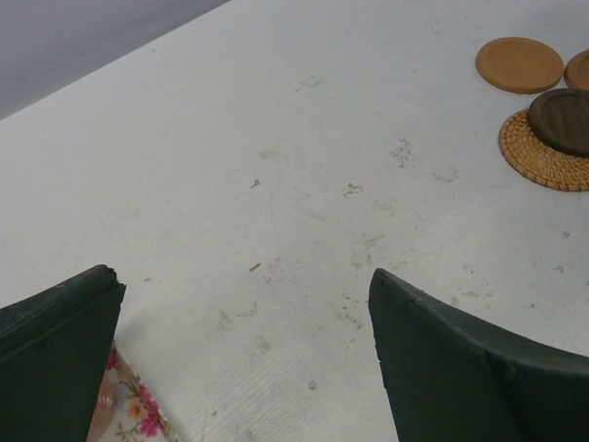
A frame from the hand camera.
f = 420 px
The horizontal direction the dark brown coaster at pixel (581, 123) must move in the image to reach the floral-patterned tray at pixel (129, 431) is left.
The floral-patterned tray at pixel (129, 431) is the target; the vertical direction the dark brown coaster at pixel (581, 123) needs to travel in the image is down.
